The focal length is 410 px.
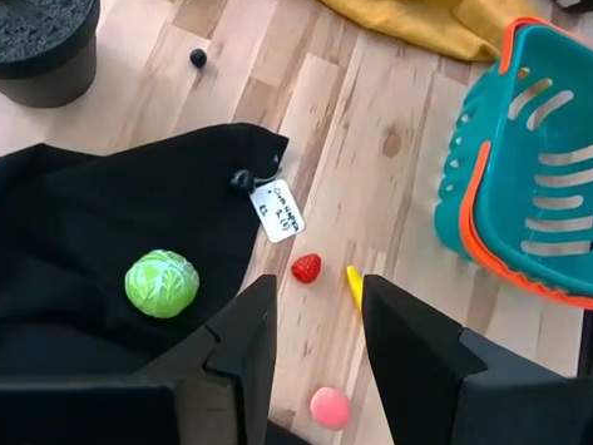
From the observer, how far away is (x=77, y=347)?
0.273 meters

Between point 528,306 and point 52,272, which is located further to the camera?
point 528,306

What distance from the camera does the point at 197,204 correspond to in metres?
0.337

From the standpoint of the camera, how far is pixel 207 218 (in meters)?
0.339

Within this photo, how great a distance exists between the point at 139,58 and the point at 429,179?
29.6cm

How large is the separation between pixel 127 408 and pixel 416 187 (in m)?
0.397

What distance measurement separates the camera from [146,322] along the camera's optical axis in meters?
0.300

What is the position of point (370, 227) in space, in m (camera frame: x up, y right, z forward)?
(-0.005, 0.069, 0.384)

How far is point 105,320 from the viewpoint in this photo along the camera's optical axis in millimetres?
294

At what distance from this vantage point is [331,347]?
0.352 m

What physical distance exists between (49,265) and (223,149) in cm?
16.1

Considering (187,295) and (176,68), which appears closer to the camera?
(187,295)

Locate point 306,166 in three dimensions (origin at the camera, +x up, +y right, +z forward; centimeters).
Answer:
(5.2, 0.9, 37.9)

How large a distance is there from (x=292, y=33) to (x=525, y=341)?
38.3cm

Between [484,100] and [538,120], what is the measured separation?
0.144 meters

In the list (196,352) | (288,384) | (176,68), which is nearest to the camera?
(196,352)

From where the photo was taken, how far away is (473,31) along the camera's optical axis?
44.9 cm

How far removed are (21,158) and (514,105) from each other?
0.474 metres

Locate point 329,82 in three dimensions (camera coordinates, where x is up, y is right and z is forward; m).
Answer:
(0.139, 0.032, 0.403)

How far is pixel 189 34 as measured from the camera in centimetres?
37.5

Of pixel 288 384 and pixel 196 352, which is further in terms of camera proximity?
pixel 288 384

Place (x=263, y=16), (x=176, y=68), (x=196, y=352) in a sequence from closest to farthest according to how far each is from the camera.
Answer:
(x=196, y=352) < (x=176, y=68) < (x=263, y=16)

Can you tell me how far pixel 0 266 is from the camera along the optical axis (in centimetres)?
27.0
